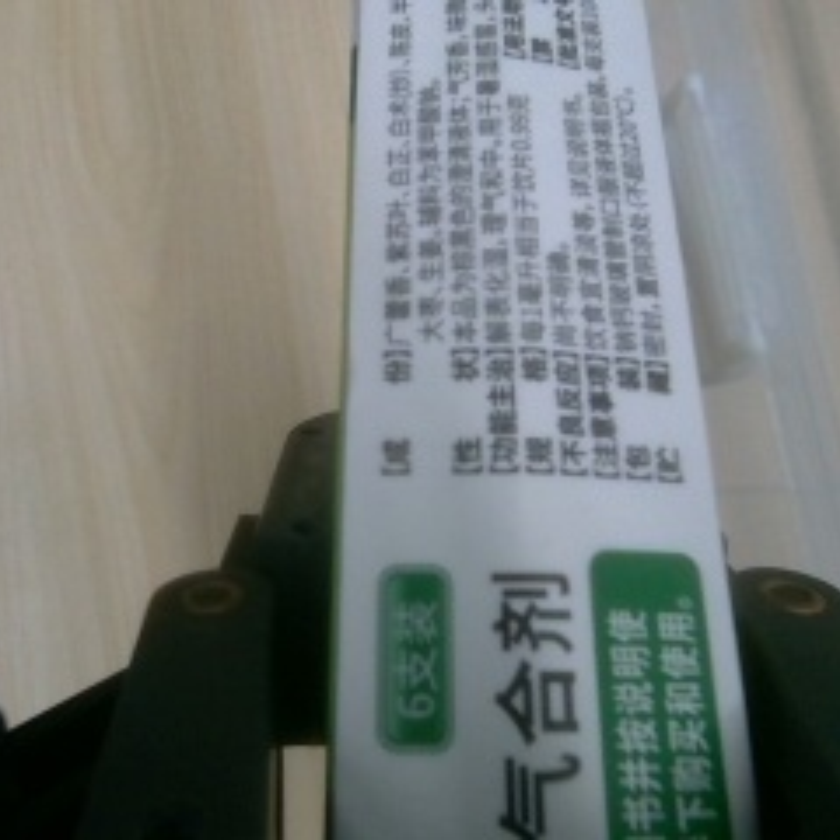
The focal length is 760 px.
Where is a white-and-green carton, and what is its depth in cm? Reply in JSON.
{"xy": [540, 708], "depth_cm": 6.2}
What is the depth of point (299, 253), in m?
0.253
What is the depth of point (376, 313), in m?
0.075
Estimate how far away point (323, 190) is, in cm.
25.6
